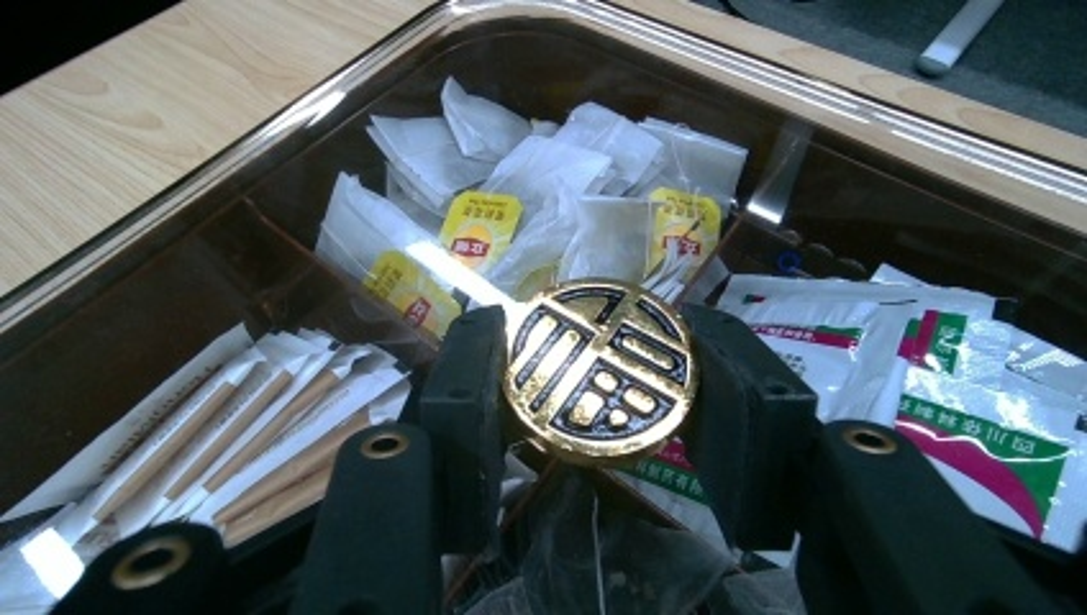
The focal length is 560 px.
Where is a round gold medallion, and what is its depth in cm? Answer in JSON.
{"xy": [598, 370], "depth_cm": 9.1}
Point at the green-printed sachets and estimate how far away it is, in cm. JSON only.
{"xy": [962, 385], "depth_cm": 14.3}
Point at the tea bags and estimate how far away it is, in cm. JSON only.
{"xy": [565, 193], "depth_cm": 17.0}
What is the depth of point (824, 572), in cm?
6.6
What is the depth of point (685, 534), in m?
0.12
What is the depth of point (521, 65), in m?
0.22
